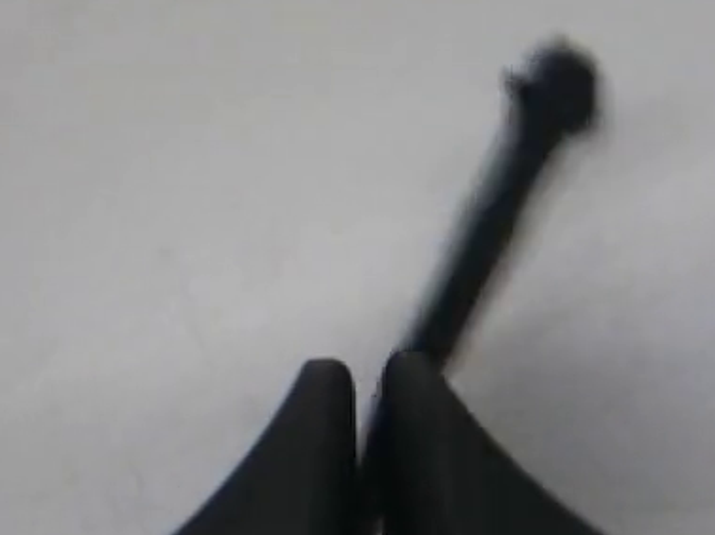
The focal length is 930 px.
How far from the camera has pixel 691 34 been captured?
0.497 feet

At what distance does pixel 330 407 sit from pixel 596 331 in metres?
0.065

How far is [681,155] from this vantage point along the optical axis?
0.151m

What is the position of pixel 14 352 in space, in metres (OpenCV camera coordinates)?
(-0.063, 0.015, 0.170)

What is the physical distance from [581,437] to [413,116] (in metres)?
0.059

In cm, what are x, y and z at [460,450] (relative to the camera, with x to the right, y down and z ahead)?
(1.0, 1.7, 9.1)

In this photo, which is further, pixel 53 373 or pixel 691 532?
pixel 53 373

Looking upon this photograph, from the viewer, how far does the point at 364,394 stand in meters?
0.157

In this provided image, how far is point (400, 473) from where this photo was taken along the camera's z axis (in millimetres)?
94

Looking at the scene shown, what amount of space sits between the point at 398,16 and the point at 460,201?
1.37 inches

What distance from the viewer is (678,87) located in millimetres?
151

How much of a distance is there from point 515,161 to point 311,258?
0.126 ft

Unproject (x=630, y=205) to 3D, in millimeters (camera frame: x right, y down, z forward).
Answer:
(44, -10, 151)

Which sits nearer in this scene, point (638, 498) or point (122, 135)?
point (638, 498)

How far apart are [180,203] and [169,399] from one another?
0.114 feet

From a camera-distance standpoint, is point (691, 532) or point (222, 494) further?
point (691, 532)

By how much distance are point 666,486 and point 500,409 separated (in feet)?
0.089

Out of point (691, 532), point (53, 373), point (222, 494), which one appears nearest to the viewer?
point (222, 494)

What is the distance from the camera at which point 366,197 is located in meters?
0.160

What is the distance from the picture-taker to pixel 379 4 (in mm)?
162

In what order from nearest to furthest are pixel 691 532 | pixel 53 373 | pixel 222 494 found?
pixel 222 494 < pixel 691 532 < pixel 53 373

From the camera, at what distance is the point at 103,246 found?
0.169m

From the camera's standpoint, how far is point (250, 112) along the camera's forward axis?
0.165 meters
